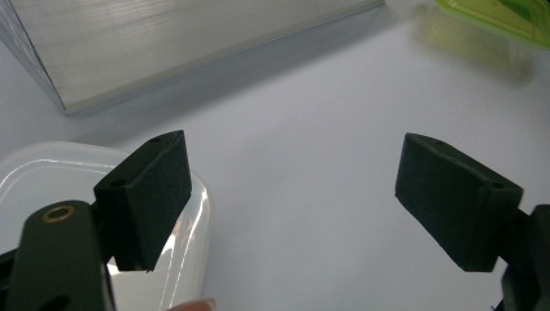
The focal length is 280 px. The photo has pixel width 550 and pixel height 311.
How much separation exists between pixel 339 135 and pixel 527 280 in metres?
0.21

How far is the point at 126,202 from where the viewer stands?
0.07 meters

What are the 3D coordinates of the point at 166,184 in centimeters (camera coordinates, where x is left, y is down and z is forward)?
(3.3, 0.9, 8.7)

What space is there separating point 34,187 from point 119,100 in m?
0.12

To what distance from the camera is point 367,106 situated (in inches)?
11.34

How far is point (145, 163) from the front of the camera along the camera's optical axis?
0.08 meters

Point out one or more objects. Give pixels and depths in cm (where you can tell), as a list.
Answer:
- green container [500, 16]: 32.0 cm
- clear lid [59, 175]

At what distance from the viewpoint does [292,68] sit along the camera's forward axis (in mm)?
294

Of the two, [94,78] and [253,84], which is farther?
[253,84]

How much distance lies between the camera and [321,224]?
0.22m

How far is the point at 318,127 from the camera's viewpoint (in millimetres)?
264

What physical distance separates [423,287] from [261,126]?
0.598 ft

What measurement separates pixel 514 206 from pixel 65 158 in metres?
0.18

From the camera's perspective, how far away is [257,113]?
258 millimetres

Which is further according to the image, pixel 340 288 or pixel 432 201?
pixel 340 288

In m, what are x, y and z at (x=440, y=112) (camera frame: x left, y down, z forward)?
(-0.182, -0.047, 0.304)

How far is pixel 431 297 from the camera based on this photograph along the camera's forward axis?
20.9 centimetres

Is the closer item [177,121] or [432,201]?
[432,201]
